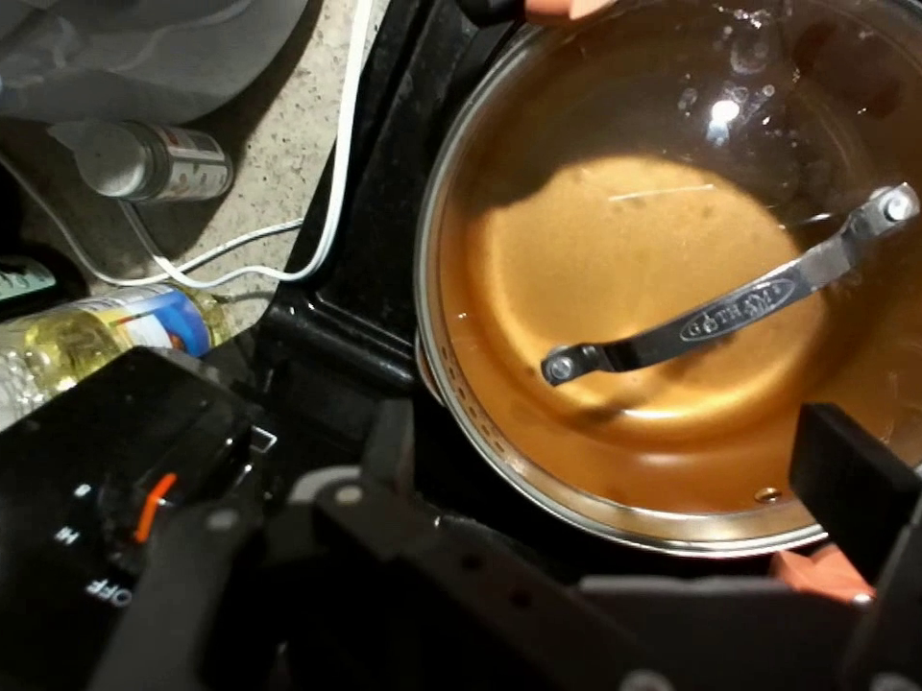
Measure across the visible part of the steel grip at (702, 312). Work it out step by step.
Physical size ≈ 13.5 cm
Edge pixels: (554, 386), (919, 205)
Size in pixels = √((919 - 554)² + (386 - 205)²) = 407 px
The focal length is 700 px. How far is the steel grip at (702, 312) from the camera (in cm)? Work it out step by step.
Depth = focal length × physical size / size in pixels = 700 × 13.5 / 407 = 23.2 cm
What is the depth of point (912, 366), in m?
0.29
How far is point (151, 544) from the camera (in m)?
0.20
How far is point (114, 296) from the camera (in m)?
0.42
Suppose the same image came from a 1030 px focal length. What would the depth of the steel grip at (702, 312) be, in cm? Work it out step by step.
Depth = focal length × physical size / size in pixels = 1030 × 13.5 / 407 = 34.2 cm
